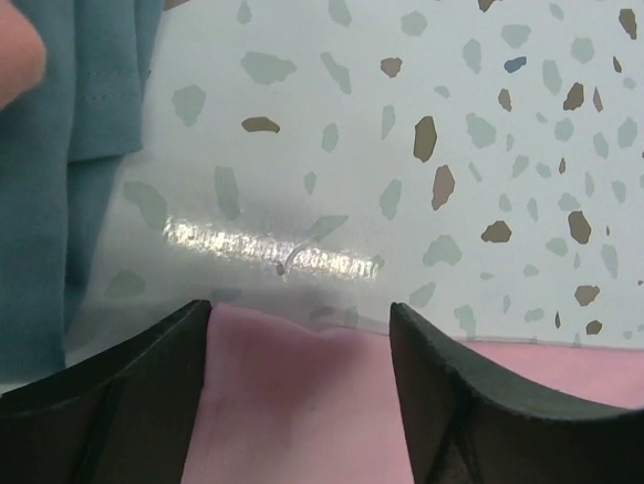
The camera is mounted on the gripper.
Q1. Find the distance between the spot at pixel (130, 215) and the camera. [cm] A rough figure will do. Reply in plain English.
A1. Close to 14 centimeters.

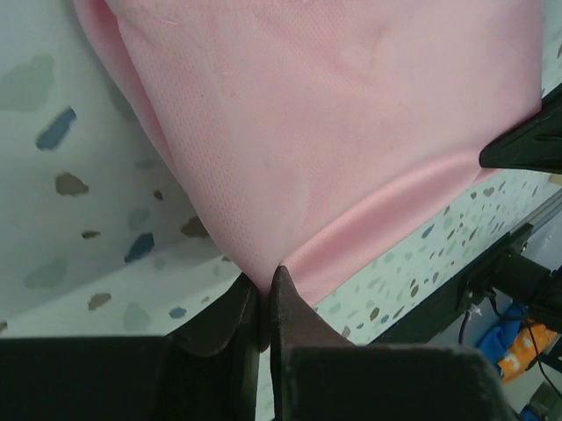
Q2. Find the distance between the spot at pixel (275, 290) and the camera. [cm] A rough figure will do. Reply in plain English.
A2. Close to 11 centimeters.

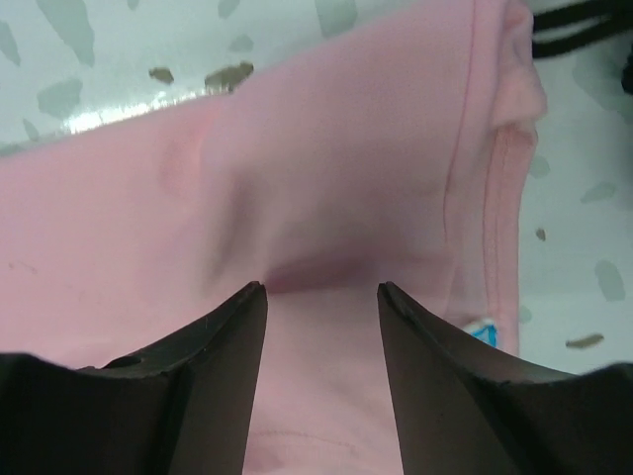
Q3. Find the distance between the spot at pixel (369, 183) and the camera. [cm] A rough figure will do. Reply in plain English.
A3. Close to 14 centimeters.

